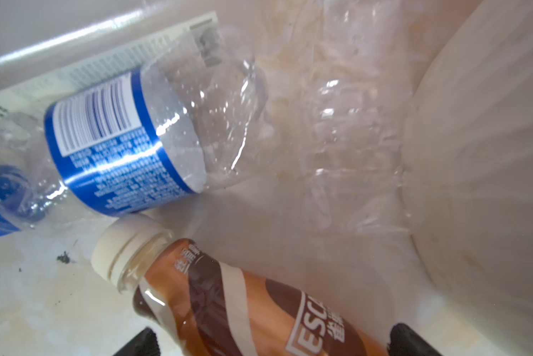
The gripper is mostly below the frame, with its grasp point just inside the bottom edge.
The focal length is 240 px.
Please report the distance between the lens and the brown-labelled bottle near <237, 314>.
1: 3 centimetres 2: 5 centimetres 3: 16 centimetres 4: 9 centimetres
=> 4
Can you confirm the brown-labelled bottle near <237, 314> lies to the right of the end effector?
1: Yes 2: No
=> 2
